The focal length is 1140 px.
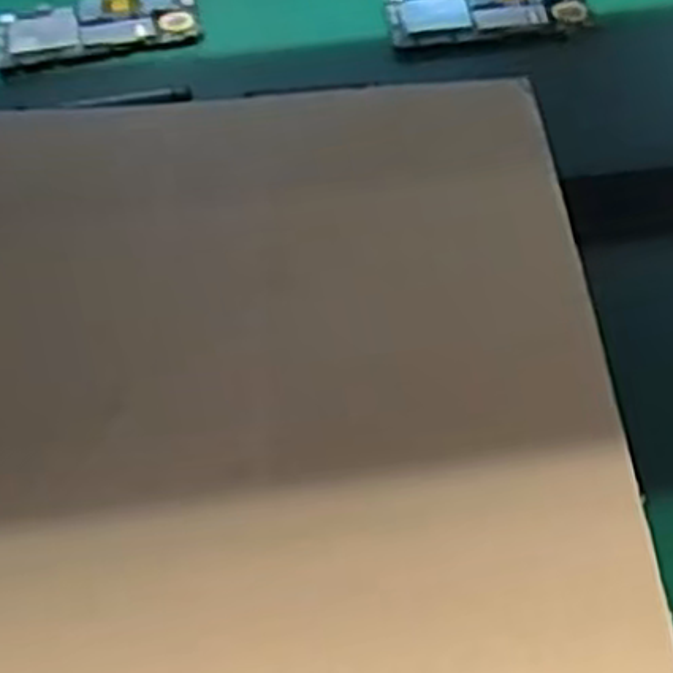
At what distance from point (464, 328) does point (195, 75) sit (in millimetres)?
339

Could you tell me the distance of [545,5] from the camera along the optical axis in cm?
70.7

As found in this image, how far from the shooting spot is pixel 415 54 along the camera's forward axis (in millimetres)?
686

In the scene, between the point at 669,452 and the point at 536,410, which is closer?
the point at 536,410

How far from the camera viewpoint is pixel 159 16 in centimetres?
72.3

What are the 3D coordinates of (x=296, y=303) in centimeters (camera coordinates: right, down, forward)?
(-1.5, -1.3, 44.2)

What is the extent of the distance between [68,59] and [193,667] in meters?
0.460

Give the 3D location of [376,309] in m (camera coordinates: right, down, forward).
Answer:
(0.016, -0.010, 0.438)

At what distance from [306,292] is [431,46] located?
296mm

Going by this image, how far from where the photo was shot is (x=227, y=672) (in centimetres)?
34.1

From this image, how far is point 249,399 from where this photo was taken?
0.412 metres

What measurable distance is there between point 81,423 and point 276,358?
0.072 metres

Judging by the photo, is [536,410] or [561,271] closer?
[536,410]

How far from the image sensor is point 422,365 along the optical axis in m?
0.420

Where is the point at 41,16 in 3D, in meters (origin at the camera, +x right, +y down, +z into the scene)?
(-0.180, -0.197, 0.734)

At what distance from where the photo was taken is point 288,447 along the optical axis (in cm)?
39.8

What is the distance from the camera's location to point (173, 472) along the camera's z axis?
1.293 ft

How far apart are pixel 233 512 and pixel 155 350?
0.264 ft

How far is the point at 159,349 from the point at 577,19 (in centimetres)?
39.4

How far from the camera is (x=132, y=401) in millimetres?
417
